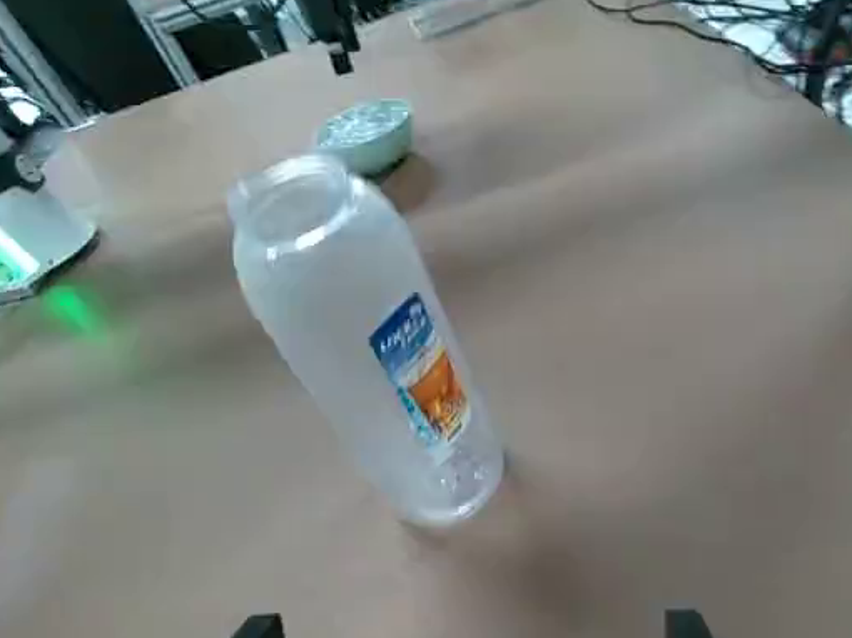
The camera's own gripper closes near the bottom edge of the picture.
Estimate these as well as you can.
the bottle near column 331, row 269 left-right relation to gripper = left
Image up/down needed from the gripper axis for the bottle near column 331, row 269 = up
the bottle near column 331, row 269 depth along approach from fingertips = 15.3 centimeters
